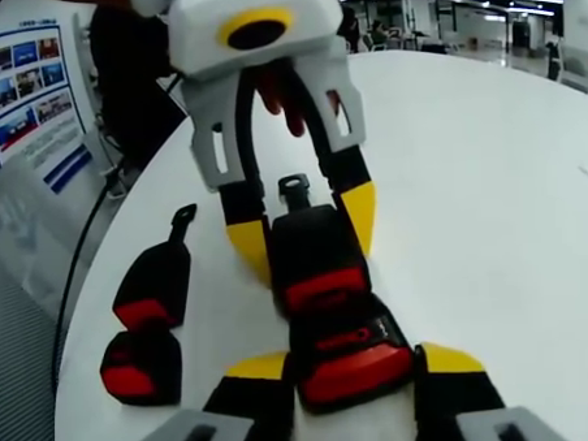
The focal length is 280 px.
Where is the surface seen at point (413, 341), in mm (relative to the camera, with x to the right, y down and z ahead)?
(58, 61, 119)

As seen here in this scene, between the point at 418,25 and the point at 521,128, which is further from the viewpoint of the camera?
the point at 418,25

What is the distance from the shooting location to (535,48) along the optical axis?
3034 mm

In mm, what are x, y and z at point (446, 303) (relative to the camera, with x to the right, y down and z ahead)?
(82, 46, 129)

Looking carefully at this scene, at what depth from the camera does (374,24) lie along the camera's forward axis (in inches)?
172.07

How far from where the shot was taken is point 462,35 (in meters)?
4.076

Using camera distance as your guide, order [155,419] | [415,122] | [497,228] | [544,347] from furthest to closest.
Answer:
[415,122]
[497,228]
[155,419]
[544,347]

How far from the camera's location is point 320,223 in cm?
16.9

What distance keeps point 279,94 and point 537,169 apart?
0.851 ft

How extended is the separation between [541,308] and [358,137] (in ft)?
0.482

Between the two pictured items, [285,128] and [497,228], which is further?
[285,128]

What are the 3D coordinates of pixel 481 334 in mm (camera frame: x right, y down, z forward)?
(93, 59, 107)

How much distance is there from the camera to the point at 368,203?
0.156 m

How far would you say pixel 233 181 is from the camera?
14.7 centimetres

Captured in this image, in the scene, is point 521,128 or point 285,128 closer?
point 521,128

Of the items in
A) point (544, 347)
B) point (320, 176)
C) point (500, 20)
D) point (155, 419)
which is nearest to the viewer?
point (544, 347)

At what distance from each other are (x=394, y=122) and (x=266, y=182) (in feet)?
0.667

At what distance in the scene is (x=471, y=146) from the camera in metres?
0.256

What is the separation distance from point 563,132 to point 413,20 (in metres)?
6.079

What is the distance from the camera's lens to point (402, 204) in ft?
0.673

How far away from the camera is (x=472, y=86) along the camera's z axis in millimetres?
473

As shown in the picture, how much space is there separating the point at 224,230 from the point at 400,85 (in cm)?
52.8

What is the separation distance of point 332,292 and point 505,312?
0.097 m
